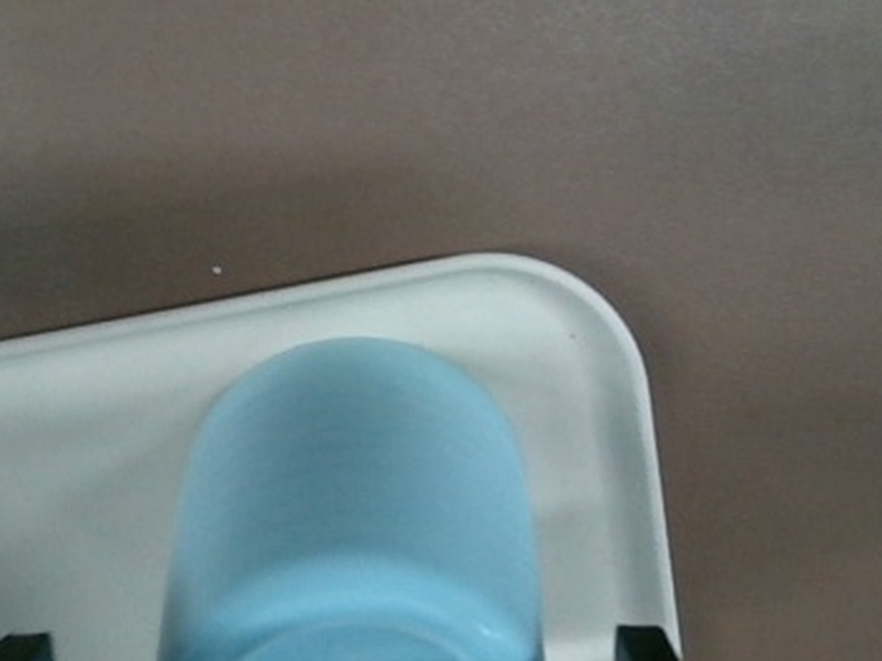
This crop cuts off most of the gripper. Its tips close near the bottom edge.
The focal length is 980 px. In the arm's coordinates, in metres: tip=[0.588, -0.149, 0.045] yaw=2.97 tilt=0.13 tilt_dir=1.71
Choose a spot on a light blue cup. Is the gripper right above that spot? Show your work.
Light blue cup: pixel (350, 611)
Where the gripper would land: (338, 650)
Offset right in the picture ≈ 0.004 m
Offset up in the picture ≈ 0.026 m
Picture right, in the arm's axes = (cos(yaw), sin(yaw)) = (cos(2.97), sin(2.97)) = (-0.985, 0.171)
Picture up, in the arm's axes = (-sin(yaw), cos(yaw)) = (-0.171, -0.985)
Move = offset right × picture right + offset up × picture up = 0.004 × (-0.985, 0.171) + 0.026 × (-0.171, -0.985) = (-0.008, -0.025) m
New position = tip + move = (0.588, -0.149) + (-0.008, -0.025) = (0.580, -0.174) m
Distance to move = √((-0.008)² + (-0.025)²) = 0.026 m
Lined up (within 0.02 m)? 0.026 ≥ 0.02, so no
